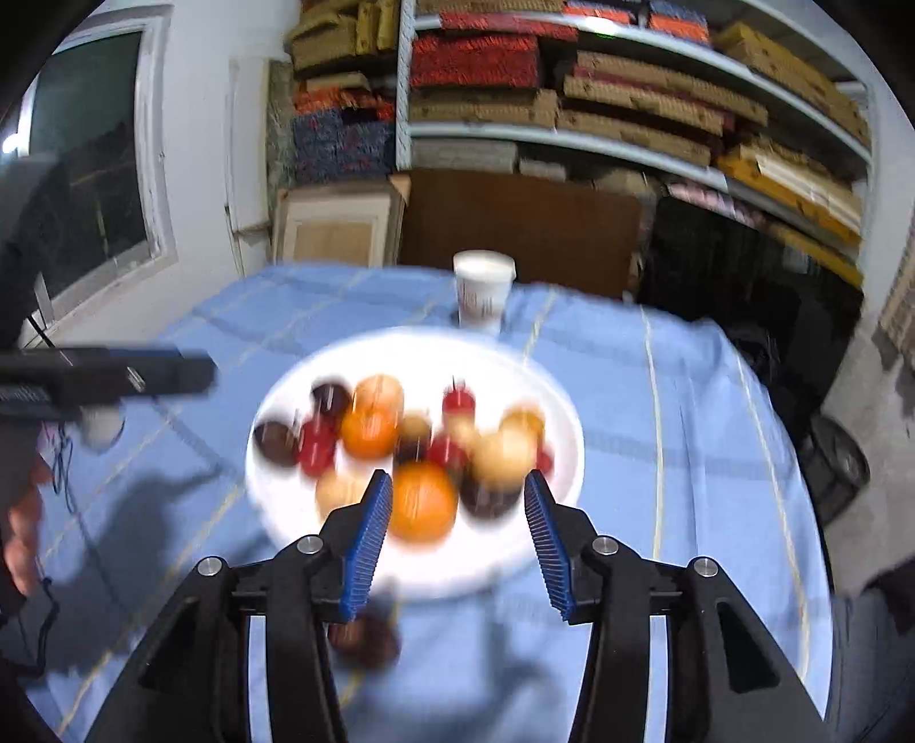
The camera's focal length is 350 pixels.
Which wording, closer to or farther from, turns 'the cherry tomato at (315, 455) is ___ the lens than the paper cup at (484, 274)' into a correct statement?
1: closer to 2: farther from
1: closer to
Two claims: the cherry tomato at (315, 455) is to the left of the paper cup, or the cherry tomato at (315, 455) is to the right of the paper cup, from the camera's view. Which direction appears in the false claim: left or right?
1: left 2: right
2: right
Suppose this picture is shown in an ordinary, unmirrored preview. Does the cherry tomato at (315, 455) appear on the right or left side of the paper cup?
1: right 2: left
2: left
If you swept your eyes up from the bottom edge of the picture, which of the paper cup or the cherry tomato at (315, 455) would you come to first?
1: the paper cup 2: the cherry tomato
2: the cherry tomato
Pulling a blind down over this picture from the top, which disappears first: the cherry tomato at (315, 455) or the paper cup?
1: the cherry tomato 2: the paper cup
2: the paper cup
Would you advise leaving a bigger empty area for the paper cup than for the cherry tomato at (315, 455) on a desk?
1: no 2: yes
2: yes
